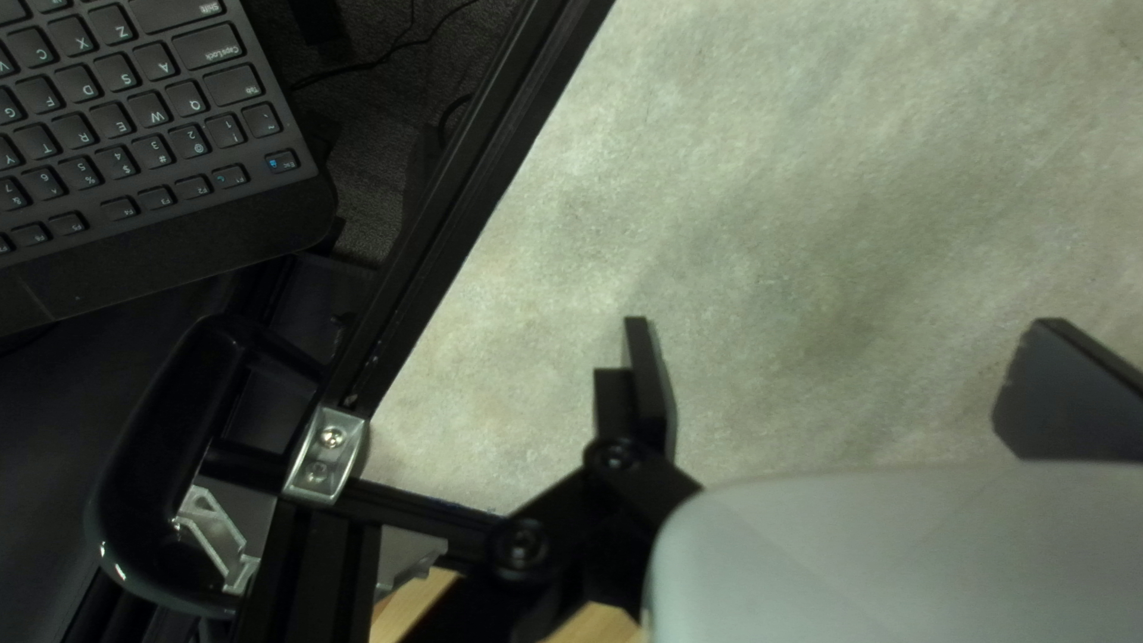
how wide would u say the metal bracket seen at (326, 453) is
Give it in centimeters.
2.1 cm.
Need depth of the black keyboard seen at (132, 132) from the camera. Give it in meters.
0.316 m.
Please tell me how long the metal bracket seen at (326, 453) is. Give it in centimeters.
3.4 cm.
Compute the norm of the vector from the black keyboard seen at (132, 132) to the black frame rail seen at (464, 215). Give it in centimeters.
22.3 cm.
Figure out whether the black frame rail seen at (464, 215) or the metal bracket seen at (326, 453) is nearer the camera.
The black frame rail.
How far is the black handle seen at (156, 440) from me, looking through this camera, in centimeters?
26.9 cm.
